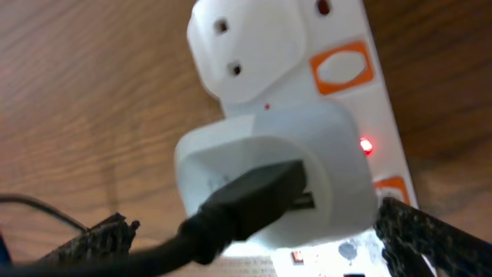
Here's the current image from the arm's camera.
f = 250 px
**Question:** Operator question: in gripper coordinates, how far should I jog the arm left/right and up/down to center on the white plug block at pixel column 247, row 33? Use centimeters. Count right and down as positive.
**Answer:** [0.1, -6.7]

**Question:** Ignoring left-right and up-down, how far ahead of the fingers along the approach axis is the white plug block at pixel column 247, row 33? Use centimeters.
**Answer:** 3.6

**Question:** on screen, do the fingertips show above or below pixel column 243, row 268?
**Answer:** above

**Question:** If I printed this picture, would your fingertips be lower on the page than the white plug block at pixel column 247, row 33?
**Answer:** yes

